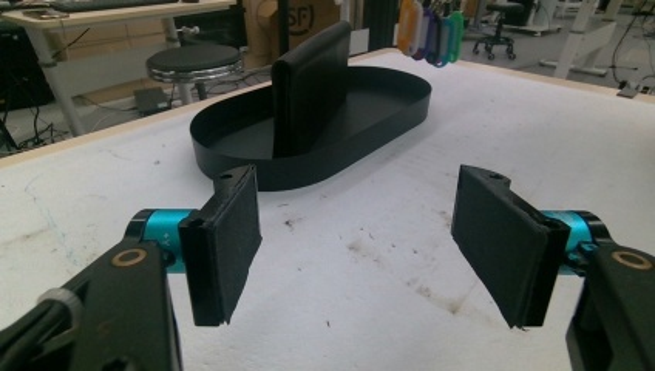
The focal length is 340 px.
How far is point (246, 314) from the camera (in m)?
0.178
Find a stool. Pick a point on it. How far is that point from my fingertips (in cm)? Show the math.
Where the fingertips would meet: at (356, 207), depth: about 11.4 cm
Stool: at (193, 64), depth: about 103.6 cm
Forward = object depth - fingertip depth = 103.6 - 11.4 = 92.2 cm
Right of the fingertips: about -42.5 cm
Down from the fingertips: about -38.4 cm
Distance = sqrt(forward^2 + right^2 + down^2) = sqrt(92.2^2 + (-42.5)^2 + (-38.4)^2) = 108.5 cm
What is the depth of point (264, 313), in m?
0.179
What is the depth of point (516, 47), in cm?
343.0
